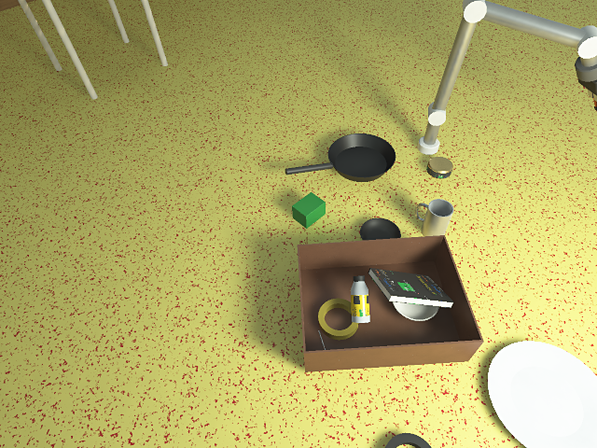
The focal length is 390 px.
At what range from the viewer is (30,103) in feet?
5.860

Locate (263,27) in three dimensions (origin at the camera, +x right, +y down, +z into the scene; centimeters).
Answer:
(-19.4, -109.0, 217.8)

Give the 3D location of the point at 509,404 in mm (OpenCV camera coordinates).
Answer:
(478, 408, 888)

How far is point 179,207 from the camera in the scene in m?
1.331

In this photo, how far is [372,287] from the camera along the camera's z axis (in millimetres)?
1099

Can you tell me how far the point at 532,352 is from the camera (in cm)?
95.4

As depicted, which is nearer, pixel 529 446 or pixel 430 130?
pixel 529 446

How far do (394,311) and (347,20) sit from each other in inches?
70.33

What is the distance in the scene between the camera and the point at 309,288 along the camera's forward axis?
3.627 feet

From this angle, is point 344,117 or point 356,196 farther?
point 344,117

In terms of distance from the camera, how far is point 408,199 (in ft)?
4.302

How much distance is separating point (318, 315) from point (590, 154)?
117.9 cm

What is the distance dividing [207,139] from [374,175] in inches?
26.55

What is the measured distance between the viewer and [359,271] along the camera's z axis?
113.6 centimetres

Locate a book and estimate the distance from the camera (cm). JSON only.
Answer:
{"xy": [409, 288], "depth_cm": 96.5}

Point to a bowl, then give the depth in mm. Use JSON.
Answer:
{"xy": [379, 230], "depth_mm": 1228}

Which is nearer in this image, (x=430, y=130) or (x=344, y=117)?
(x=430, y=130)

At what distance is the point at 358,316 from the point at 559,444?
19.25 inches

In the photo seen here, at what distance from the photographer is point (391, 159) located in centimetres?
140.1

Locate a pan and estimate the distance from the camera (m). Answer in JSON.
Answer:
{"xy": [355, 158], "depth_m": 1.447}
